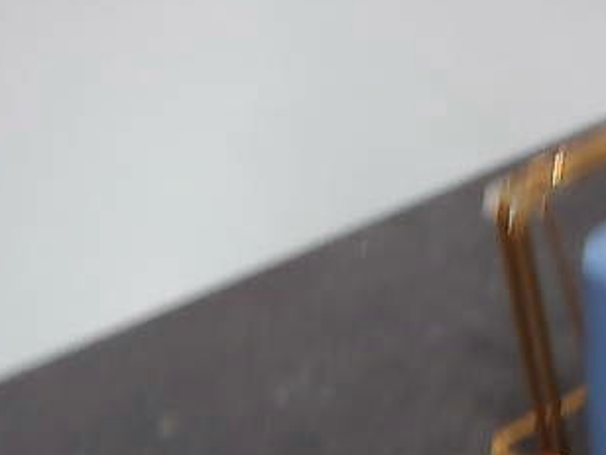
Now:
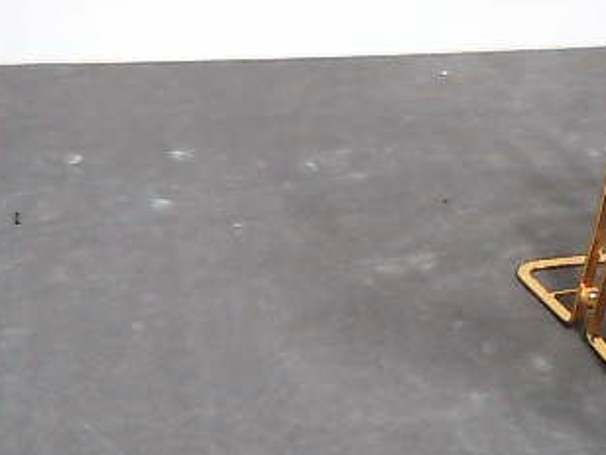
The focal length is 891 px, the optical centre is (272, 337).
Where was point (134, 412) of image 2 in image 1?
out of view
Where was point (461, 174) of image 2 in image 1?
[411, 358]
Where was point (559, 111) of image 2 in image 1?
[473, 257]
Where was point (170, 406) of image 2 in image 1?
out of view
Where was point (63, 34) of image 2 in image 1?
[28, 338]
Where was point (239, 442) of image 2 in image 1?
out of view
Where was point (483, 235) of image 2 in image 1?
[449, 421]
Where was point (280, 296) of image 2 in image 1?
out of view
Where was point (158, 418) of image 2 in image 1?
out of view
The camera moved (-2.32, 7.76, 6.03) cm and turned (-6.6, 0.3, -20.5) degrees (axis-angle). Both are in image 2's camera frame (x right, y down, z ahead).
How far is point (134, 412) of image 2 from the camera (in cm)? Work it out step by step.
In image 1: out of view, so can't triangulate
Depth by eye ≈ 34.7 cm
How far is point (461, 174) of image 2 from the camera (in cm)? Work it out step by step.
In image 1: (411, 358)
Lens distortion: small
With the camera's turn undone = (411, 358) rotated by (6.6, -0.3, 20.5) degrees = (408, 304)
Disparity in y = 304 - 174 = 130 px
Pixels from centre = 304 - 337 = -33 px
Depth = (focal length · move down - pixels from centre · move ahead) / disparity = (891 · 7.76 - (-33) · 6.03) / 130 = (6914.16 - (-198.99)) / 130 = 7113.15 / 130 = 54.7 cm
